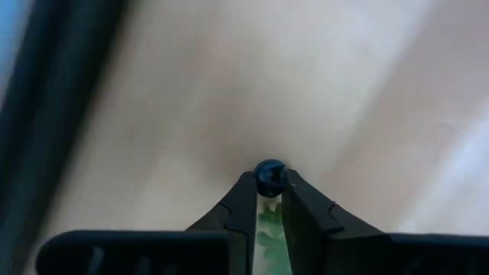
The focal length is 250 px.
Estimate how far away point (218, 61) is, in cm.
10.6
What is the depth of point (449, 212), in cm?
13.0
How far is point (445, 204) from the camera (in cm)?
12.9
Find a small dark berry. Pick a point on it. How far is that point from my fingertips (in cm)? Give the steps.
Where the fingertips would meet: pixel (269, 183), depth: about 11.0 cm
Small dark berry: pixel (269, 177), depth: about 11.3 cm
Forward = object depth - fingertip depth = 11.3 - 11.0 = 0.3 cm
Right of the fingertips: about 0.0 cm
Down from the fingertips: about -0.2 cm
Straight-line distance = sqrt(forward^2 + right^2 + down^2) = sqrt(0.3^2 + 0.0^2 + (-0.2)^2) = 0.4 cm
